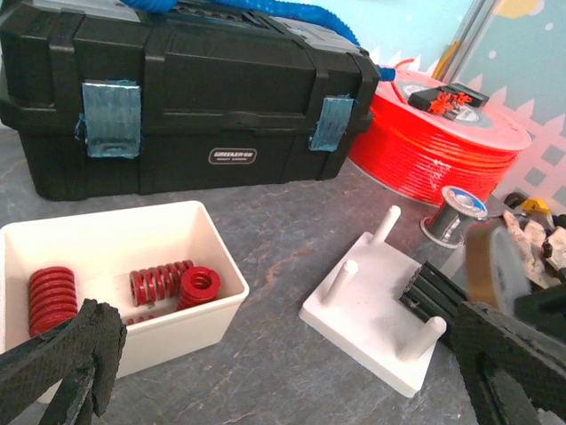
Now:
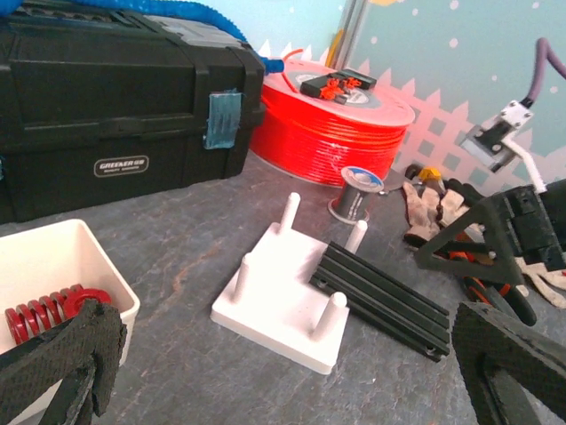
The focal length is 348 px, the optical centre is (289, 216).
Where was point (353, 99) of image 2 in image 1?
[462, 115]
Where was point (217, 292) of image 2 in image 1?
[307, 291]
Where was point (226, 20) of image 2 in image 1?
[343, 24]
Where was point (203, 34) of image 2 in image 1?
[324, 38]
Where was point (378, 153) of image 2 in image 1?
[483, 176]
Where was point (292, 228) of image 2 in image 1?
[385, 240]
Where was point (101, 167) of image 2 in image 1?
[215, 155]
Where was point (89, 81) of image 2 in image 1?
[223, 75]
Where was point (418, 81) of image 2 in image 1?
[537, 103]
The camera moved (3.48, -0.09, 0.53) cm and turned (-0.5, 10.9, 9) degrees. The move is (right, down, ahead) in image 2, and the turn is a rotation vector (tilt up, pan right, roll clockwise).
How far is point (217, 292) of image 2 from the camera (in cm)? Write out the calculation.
Match in image 1: (307, 291)
Lens distortion: small
With the camera's turn undone = (307, 291) rotated by (0.5, -10.9, -9) degrees = (252, 290)
Shift in x = 252 - 217 = 35 px
Pixels from centre = 252 - 289 = -37 px
Depth = (focal length · move right - pixels from centre · move ahead) / shift = (348 · 3.48 - (-37) · 0.53) / 35 = (1211.04 - (-19.61)) / 35 = 1230.65 / 35 = 35.2 cm
